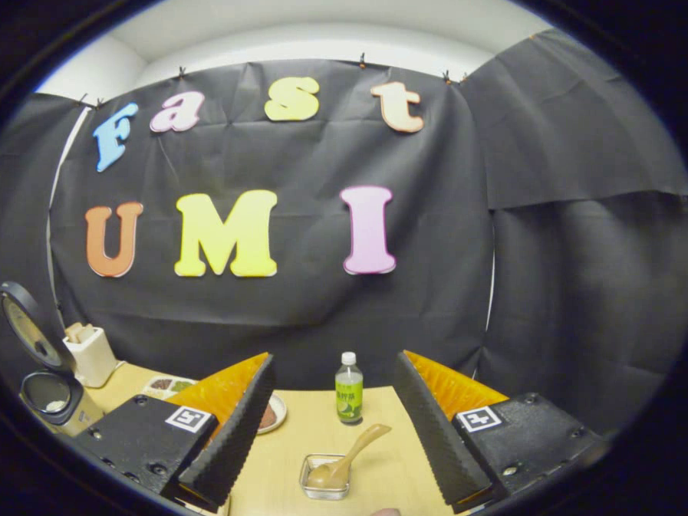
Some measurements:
Operator: depth from camera for the spot at (x=442, y=199)
Use centimetres.
Robot: Maybe 80.0cm.
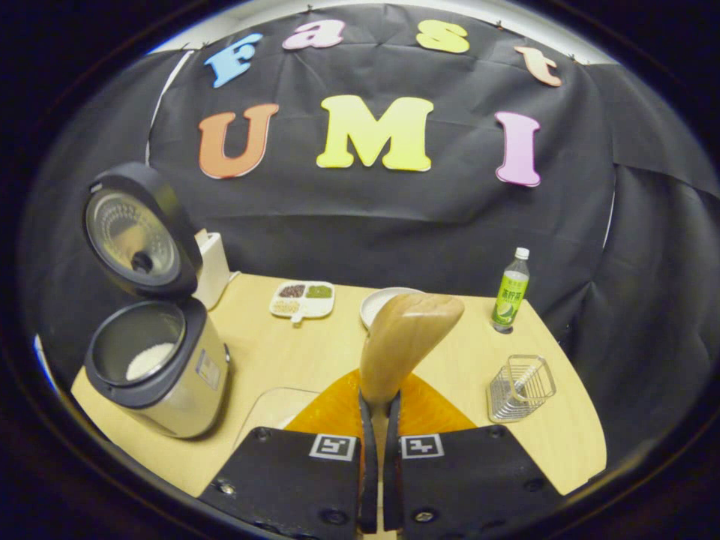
Operator: depth from camera for the wooden spoon at pixel (x=404, y=341)
Use centimetres.
Robot: Maybe 8.5cm.
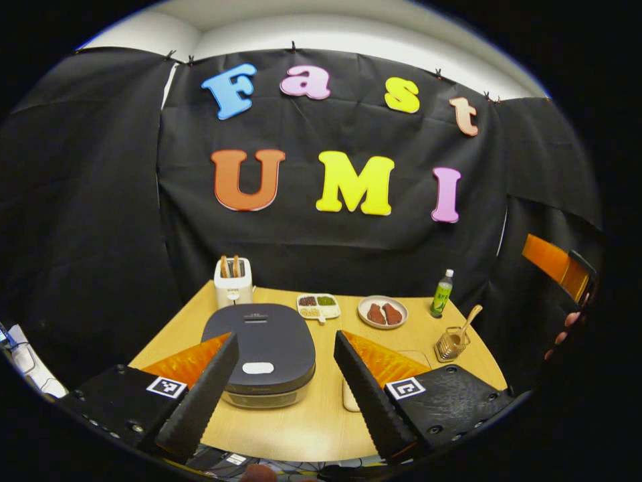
Operator: depth from camera for the rice cooker at pixel (x=262, y=351)
Use centimetres.
Robot: Maybe 30.6cm.
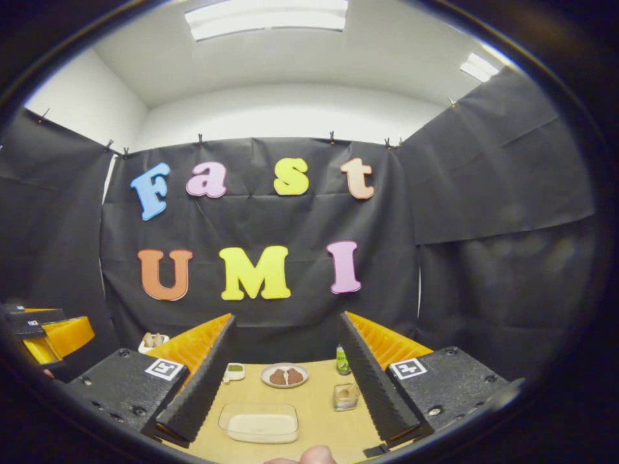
Operator: depth from camera for the spot at (x=138, y=136)
Use centimetres.
Robot: Maybe 118.6cm.
